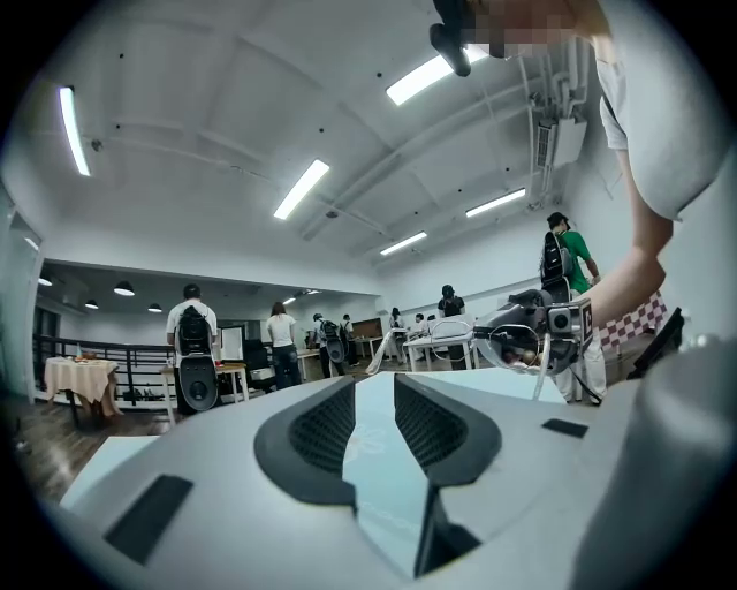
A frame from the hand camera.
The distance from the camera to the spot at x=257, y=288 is 510.1 cm.
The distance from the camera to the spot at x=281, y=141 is 182.2 cm.
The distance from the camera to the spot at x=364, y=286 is 502.0 cm.
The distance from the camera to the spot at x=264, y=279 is 295.8 cm.
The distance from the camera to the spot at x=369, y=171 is 249.0 cm.
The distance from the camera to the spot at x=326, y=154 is 221.2 cm.
